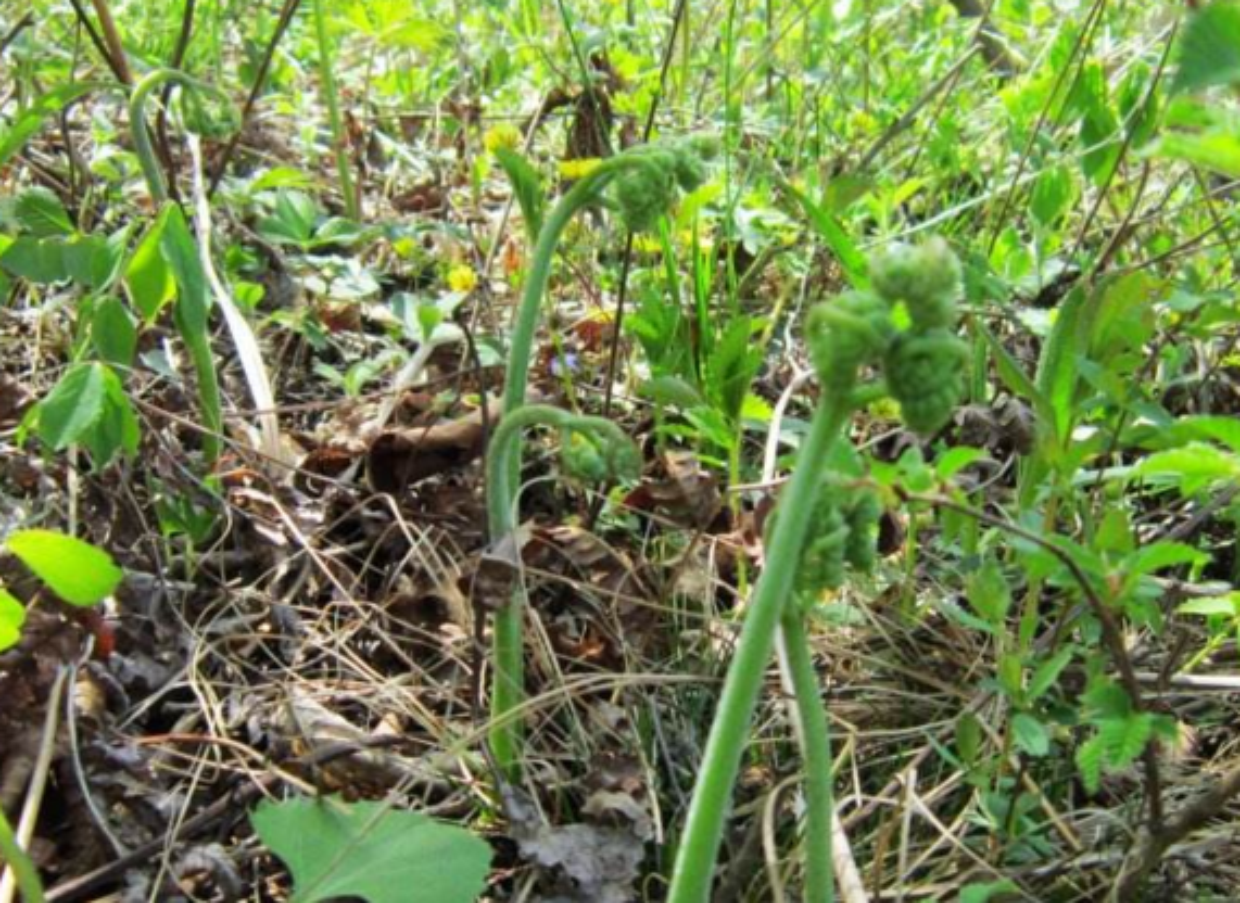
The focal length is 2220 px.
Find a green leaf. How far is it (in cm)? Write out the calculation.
Position in the image: (1063, 361)
Edges: (1060, 441), (1073, 289)
Span in pixels = sqrt((1073 - 1060)^2 + (441 - 289)^2) = 153 px
Real span: about 5.4 cm
Distance from the camera = focal length * real span / span in pixels = 2220 * 5.4 / 153 = 78.4 cm
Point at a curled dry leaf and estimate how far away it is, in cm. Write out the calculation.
Position in the image: (426, 450)
Edges: (368, 474), (498, 417)
Span in pixels = sqrt((498 - 368)^2 + (474 - 417)^2) = 142 px
Real span: about 6.1 cm
Distance from the camera = focal length * real span / span in pixels = 2220 * 6.1 / 142 = 95.4 cm
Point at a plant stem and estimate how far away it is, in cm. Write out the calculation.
Position in the image: (504, 530)
Edges: (496, 765), (535, 404)
Span in pixels = sqrt((535 - 496)^2 + (765 - 404)^2) = 363 px
Real span: about 12.4 cm
Distance from the camera = focal length * real span / span in pixels = 2220 * 12.4 / 363 = 75.8 cm
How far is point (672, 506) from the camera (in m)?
0.89
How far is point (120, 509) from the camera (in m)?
0.89
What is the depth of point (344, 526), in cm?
95.8
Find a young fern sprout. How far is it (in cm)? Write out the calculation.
Position in the image: (639, 211)
Edges: (496, 762), (626, 150)
Span in pixels = sqrt((626 - 496)^2 + (762 - 150)^2) = 626 px
Real span: about 20.4 cm
Distance from the camera = focal length * real span / span in pixels = 2220 * 20.4 / 626 = 72.3 cm
